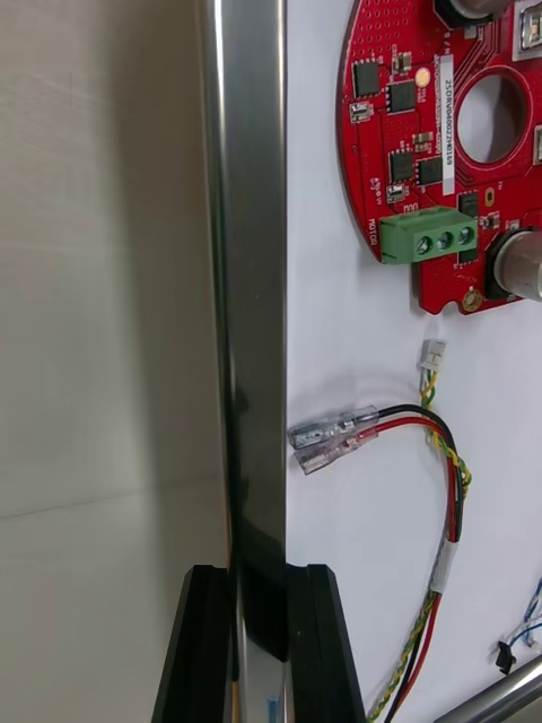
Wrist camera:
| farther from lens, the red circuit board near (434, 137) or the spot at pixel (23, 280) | the red circuit board near (434, 137) |
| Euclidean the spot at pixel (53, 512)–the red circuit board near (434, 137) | 151 mm |
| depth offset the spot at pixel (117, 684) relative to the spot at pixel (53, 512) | 32 mm |
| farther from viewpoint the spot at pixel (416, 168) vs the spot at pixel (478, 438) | the spot at pixel (478, 438) |
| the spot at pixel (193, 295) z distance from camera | 117 mm |
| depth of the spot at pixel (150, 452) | 128 mm |
